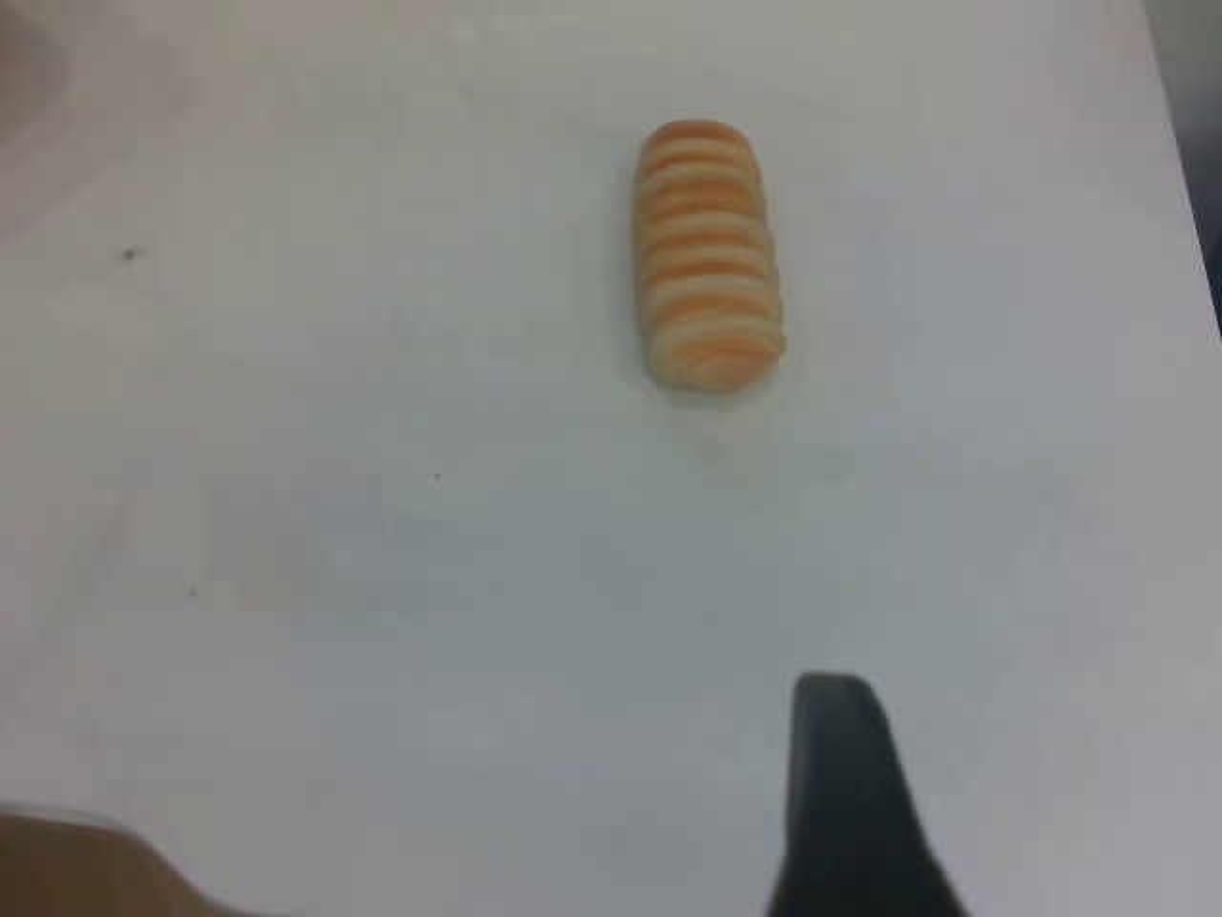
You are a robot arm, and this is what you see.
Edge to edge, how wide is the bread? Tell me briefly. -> Around 6 centimeters across.
